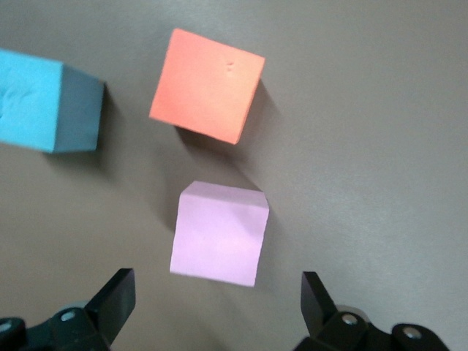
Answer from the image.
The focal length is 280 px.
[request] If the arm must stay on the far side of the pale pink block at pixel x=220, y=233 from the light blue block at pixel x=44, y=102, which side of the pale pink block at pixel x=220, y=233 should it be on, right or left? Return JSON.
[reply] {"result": "right"}
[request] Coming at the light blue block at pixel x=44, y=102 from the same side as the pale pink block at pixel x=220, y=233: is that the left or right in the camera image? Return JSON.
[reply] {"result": "right"}
